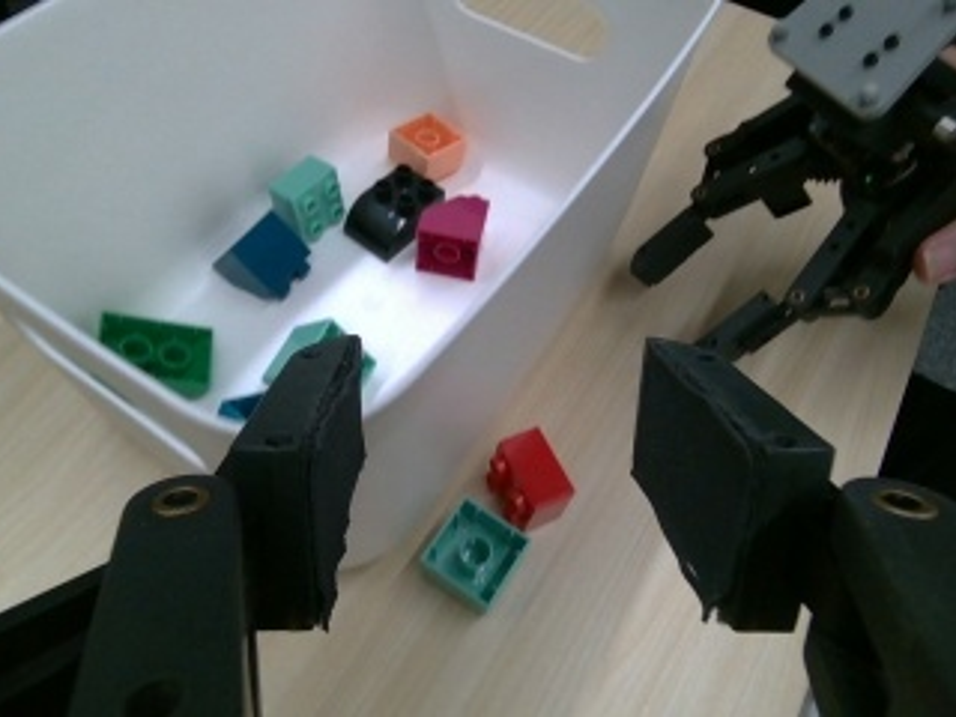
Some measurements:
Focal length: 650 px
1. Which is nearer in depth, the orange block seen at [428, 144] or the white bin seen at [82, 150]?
Going with the white bin.
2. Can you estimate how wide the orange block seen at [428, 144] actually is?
Somewhere near 4.2 centimeters.
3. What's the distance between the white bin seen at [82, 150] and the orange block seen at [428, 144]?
About 17.8 centimeters.
